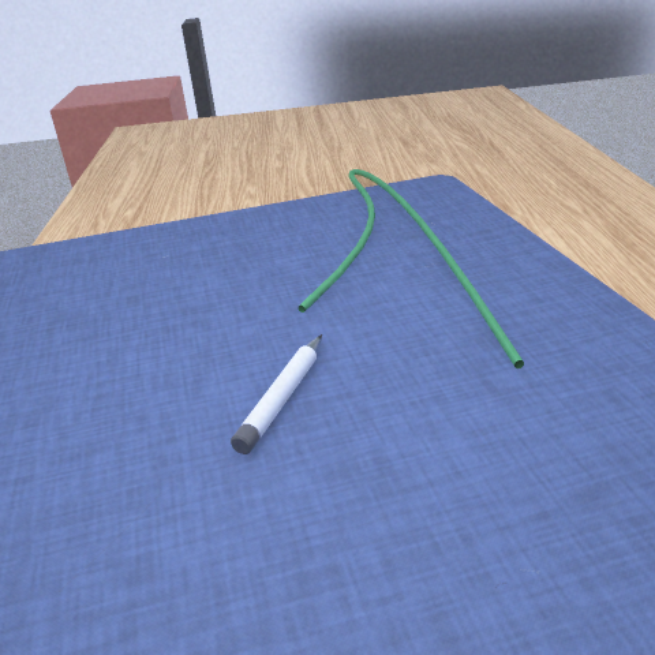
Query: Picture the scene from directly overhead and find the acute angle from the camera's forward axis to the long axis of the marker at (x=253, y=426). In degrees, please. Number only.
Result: 25
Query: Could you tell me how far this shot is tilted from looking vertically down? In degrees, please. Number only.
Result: 59
